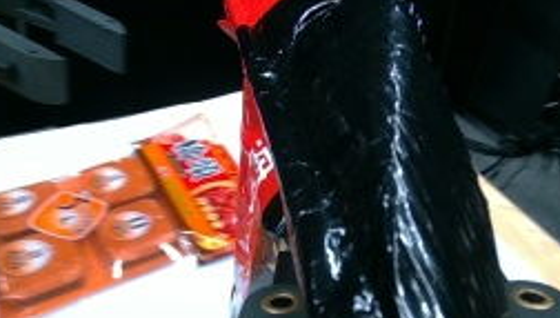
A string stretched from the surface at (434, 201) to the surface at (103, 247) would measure 16 inches.
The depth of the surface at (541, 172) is 63 inches.
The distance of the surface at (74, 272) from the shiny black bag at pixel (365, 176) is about 15 inches.
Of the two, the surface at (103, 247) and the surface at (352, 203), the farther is the surface at (103, 247).
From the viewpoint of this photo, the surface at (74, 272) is 16 inches away.
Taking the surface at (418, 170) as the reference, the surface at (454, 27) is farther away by 57 inches.
